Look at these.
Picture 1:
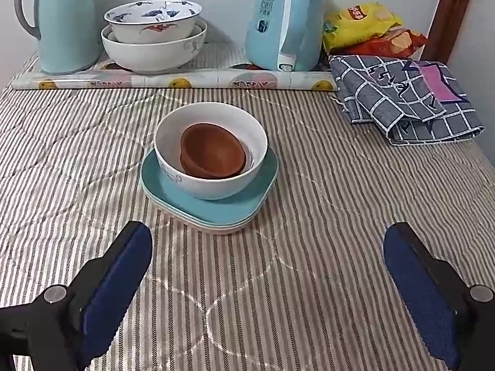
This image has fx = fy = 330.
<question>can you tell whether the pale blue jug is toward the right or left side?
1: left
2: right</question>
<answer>1: left</answer>
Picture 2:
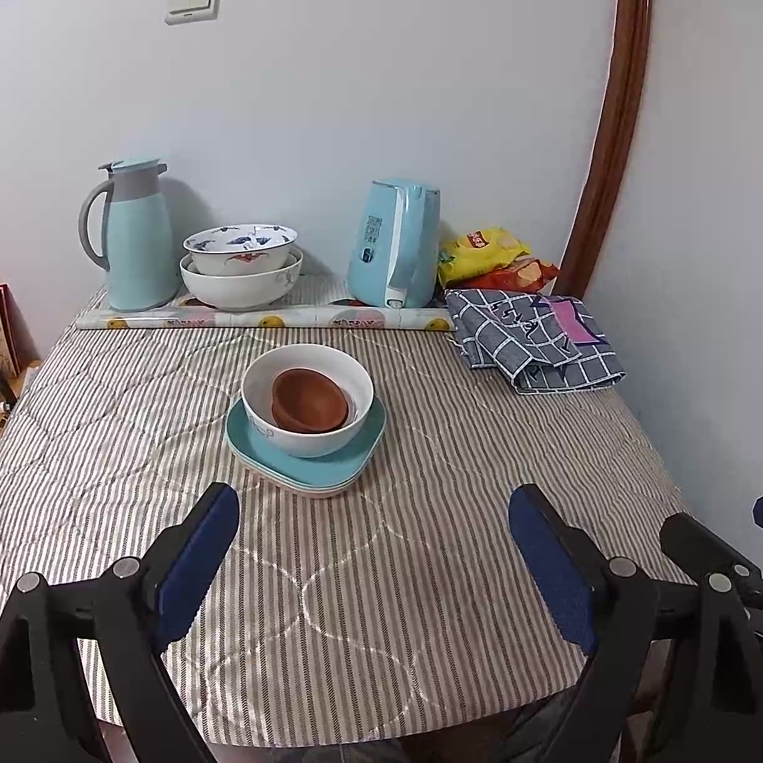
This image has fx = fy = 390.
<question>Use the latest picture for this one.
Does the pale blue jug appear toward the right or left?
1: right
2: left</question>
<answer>2: left</answer>
